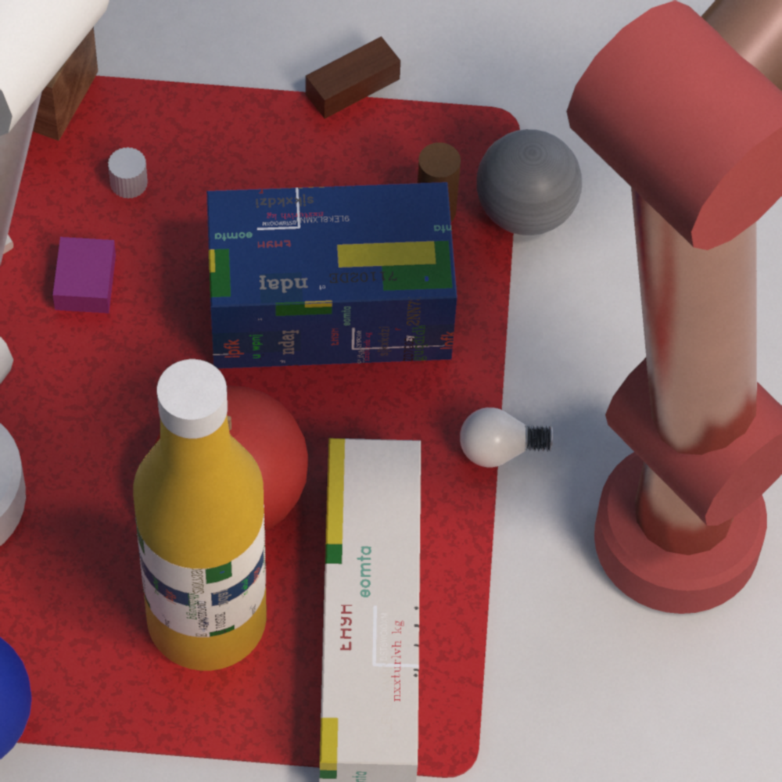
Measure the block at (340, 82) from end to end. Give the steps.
True span ≈ 5.4 cm
Opposite edges: (310, 99), (396, 54)
Span in pixels = √((396 − 310)² + (99 − 54)²) = 97 px
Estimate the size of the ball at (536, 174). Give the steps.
True span ≈ 5.6 cm
Opposite edges: (491, 219), (566, 145)
Span in pixels = √((566 − 491)² + (219 − 145)²) = 105 px
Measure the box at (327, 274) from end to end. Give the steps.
True span ≈ 12.5 cm
Opposite edges: (209, 279), (455, 270)
Span in pixels = √((455 − 209)² + (279 − 270)²) = 246 px
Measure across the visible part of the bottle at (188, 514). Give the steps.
True span ≈ 5.9 cm
Opposite edges: (135, 517), (263, 512)
Span in pixels = √((263 − 135)² + (517 − 512)²) = 128 px
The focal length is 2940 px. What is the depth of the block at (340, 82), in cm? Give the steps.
Distance from the camera = focal length × true span / span in pixels = 2940 × 5.4 / 97 = 163.7 cm
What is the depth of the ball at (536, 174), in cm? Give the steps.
Distance from the camera = focal length × true span / span in pixels = 2940 × 5.6 / 105 = 156.8 cm
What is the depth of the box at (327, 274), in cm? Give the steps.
Distance from the camera = focal length × true span / span in pixels = 2940 × 12.5 / 246 = 149.4 cm
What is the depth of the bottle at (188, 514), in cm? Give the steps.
Distance from the camera = focal length × true span / span in pixels = 2940 × 5.9 / 128 = 135.5 cm
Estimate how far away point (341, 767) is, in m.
1.402
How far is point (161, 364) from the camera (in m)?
1.545
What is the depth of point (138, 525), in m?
1.366
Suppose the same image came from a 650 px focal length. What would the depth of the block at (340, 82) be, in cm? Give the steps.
Distance from the camera = focal length × true span / span in pixels = 650 × 5.4 / 97 = 36.2 cm
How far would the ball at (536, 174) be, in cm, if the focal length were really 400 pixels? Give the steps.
Distance from the camera = focal length × true span / span in pixels = 400 × 5.6 / 105 = 21.3 cm
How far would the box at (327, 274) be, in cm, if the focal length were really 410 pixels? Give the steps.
Distance from the camera = focal length × true span / span in pixels = 410 × 12.5 / 246 = 20.8 cm
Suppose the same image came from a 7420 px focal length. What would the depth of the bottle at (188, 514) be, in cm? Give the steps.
Distance from the camera = focal length × true span / span in pixels = 7420 × 5.9 / 128 = 342.0 cm
